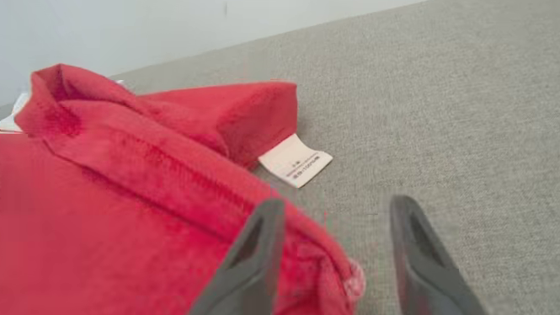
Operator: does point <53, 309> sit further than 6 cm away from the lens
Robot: yes
